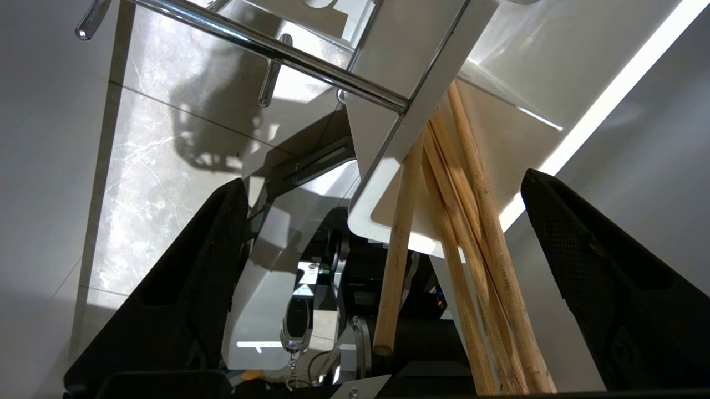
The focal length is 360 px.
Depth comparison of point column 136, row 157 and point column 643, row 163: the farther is point column 136, row 157.
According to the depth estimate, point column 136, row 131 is 0.710 m from the camera.
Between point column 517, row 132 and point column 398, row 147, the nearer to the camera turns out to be point column 398, row 147.
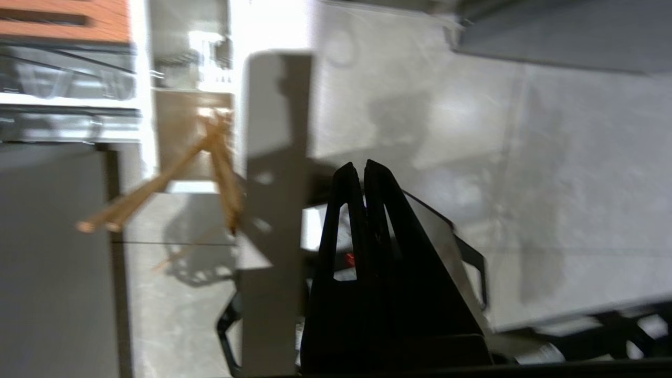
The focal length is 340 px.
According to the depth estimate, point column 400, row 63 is 0.846 m from the camera.
